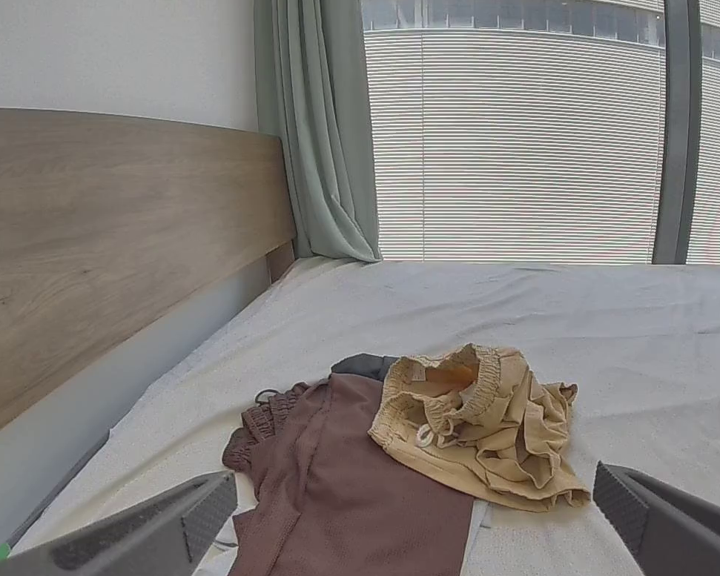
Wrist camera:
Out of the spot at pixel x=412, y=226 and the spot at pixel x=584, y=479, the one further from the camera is the spot at pixel x=412, y=226.
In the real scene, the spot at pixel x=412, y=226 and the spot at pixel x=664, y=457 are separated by 1.239 meters, point to point.
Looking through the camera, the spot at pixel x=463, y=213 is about 1.489 meters away.
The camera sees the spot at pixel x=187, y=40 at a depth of 0.844 meters.
